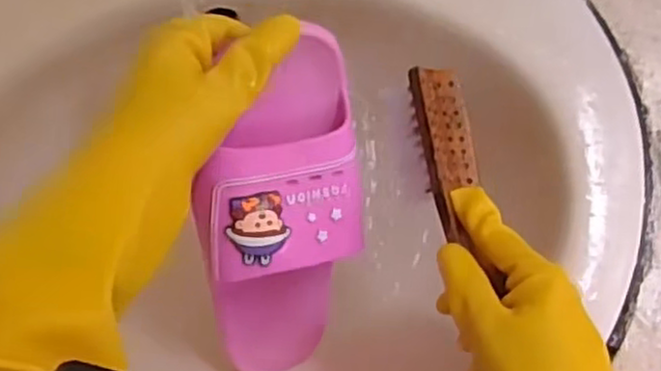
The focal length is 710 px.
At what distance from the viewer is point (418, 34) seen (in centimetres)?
47.6

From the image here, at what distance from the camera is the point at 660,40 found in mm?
479

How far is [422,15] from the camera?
0.474 meters

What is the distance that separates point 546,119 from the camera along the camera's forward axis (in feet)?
1.479

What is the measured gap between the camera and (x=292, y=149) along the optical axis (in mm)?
390

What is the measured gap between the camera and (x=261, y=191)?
384 mm

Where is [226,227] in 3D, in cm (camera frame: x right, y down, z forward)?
(-5.5, 2.4, 38.5)

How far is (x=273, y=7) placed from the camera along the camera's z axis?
1.568 ft

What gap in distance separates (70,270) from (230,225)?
11.9 centimetres

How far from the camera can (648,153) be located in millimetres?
455

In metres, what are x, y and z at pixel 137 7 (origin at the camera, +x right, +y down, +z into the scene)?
(-0.119, -0.109, 0.472)

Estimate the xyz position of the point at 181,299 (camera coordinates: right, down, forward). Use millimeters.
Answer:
(-106, 84, 513)

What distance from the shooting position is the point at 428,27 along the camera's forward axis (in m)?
0.474
